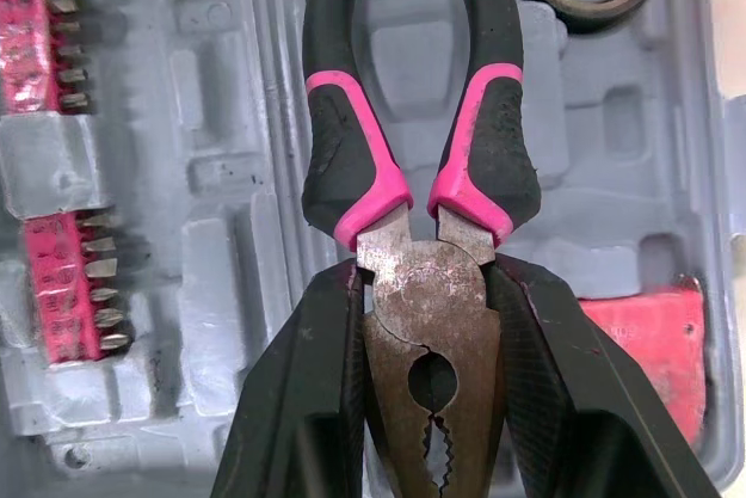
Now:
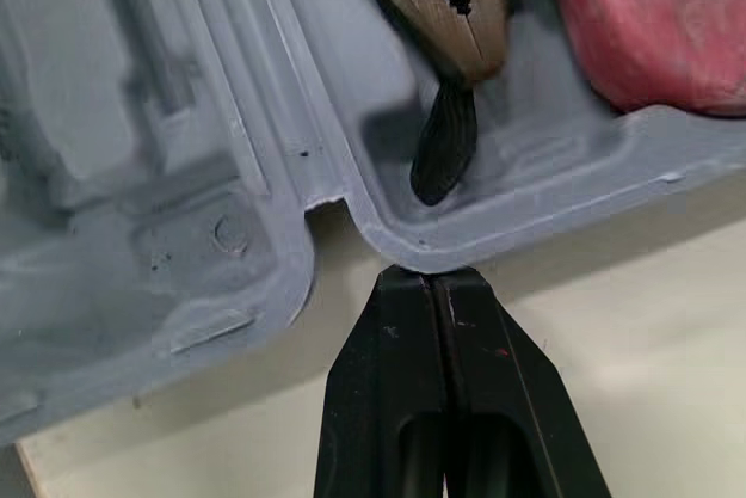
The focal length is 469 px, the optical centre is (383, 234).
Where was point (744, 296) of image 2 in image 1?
out of view
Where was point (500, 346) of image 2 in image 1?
on the gripper
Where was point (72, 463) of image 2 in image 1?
out of view
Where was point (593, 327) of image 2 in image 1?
out of view
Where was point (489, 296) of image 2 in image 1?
on the gripper
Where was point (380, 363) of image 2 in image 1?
on the gripper
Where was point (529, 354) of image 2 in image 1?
on the gripper
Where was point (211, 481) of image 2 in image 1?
out of view
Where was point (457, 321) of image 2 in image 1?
on the gripper
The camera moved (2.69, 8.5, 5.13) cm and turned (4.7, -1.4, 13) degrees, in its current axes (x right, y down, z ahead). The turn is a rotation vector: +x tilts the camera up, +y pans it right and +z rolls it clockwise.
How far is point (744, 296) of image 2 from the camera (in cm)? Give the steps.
Match in image 1: out of view, so can't triangulate
Depth ≈ 10.1 cm
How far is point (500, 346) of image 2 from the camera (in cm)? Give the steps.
Match in image 1: it moves with the camera, so can't triangulate
Depth ≈ 6.7 cm
